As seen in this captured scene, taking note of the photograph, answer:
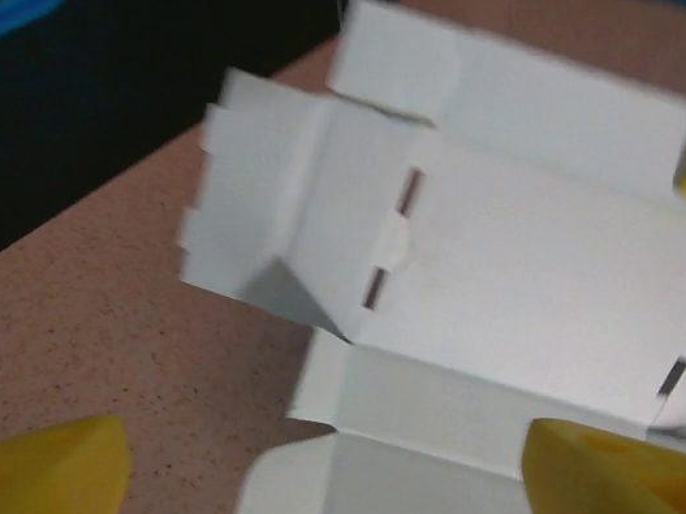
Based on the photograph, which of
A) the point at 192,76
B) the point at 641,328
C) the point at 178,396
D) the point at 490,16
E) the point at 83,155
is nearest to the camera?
the point at 641,328

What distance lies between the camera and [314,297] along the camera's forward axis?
230 millimetres

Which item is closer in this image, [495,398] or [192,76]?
[495,398]

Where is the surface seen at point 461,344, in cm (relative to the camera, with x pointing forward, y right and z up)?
(23.4, 5.4, -4.0)

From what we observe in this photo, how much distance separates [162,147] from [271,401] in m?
0.277

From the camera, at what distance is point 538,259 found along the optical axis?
0.727ft

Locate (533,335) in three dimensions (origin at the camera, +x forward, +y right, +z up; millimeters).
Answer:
(232, 85, -35)

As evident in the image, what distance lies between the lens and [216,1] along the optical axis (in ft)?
1.420

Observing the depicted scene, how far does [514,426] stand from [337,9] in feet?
1.547

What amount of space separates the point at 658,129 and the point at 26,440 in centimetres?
21.9

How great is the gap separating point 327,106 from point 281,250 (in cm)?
6.5

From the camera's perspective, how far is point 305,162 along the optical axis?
0.705 ft

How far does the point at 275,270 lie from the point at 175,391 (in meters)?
0.133

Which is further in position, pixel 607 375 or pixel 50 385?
pixel 50 385

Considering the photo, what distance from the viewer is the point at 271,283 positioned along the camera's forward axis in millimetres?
231

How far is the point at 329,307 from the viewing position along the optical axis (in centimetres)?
23.1

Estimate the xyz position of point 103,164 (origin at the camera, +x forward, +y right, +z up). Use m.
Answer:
(0.426, -0.207, 0.080)

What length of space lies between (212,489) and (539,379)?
178 millimetres

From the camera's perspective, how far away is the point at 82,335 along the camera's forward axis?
0.336 m

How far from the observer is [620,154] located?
0.201 m

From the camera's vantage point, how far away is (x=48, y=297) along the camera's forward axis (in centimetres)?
35.8

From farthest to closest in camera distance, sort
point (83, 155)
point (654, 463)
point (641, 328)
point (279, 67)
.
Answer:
point (279, 67) > point (83, 155) > point (641, 328) > point (654, 463)

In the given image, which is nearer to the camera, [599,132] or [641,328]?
[599,132]
